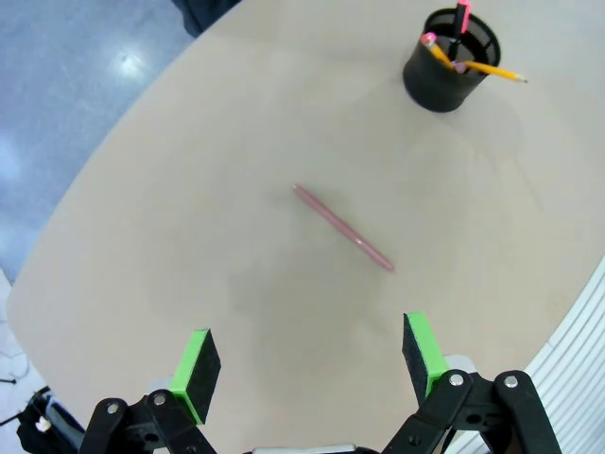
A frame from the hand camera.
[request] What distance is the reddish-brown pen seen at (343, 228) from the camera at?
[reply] 0.369 meters
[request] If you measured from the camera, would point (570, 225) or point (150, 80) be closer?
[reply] Point (570, 225)
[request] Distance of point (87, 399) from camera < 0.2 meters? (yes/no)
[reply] No
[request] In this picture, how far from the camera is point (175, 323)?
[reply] 0.380 meters
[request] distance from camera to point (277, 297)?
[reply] 0.375 meters
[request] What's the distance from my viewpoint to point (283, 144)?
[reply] 0.376 meters
